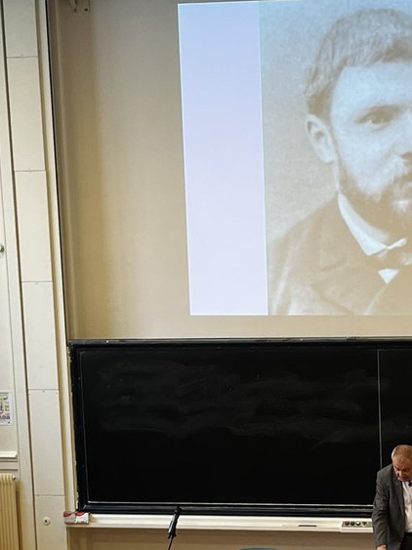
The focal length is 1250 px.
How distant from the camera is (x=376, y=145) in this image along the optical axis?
8.96 metres

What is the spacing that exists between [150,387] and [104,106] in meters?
2.09

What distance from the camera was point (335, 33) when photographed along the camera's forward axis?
8.97 meters

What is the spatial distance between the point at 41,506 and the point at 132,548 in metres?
0.77

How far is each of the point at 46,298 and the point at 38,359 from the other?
46 centimetres

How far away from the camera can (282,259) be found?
918cm

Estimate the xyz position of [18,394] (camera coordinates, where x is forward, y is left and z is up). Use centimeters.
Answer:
(941, 141, -90)

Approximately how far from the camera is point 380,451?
8.86 meters

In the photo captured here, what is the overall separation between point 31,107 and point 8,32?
56 centimetres

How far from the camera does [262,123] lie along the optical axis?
915 centimetres

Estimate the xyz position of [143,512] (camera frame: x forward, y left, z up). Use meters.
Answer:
(9.34, 0.48, -1.78)

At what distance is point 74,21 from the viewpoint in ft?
30.7

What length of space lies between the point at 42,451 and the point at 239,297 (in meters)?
1.89

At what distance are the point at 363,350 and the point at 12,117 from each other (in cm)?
306

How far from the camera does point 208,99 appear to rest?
30.2 feet

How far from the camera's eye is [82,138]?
938 centimetres

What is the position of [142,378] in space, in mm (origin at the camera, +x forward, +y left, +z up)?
(9290, 475, -770)

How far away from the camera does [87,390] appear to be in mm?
9385
